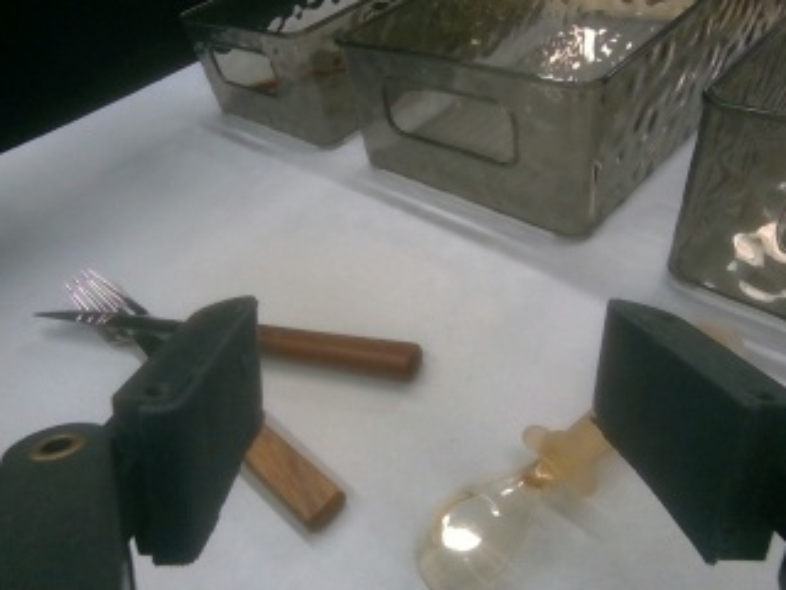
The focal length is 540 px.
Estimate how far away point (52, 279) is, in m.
0.315
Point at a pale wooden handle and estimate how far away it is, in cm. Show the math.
Location: (305, 490)
Edge pixels: (276, 494), (309, 461)
Apparent size = √((309 − 276)² + (494 − 461)²) = 47 px
Physical size ≈ 1.5 cm
Depth = focal length × physical size / apparent size = 540 × 1.5 / 47 = 17.2 cm
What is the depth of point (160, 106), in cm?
47.9
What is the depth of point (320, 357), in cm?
21.6
